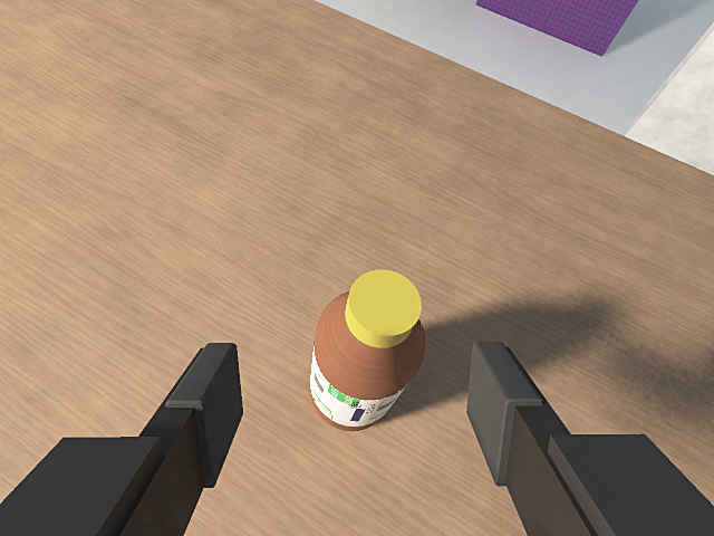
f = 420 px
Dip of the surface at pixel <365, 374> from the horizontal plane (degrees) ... 61
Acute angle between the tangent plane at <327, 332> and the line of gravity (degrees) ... 29
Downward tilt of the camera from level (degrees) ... 58
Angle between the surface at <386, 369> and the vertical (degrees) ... 29
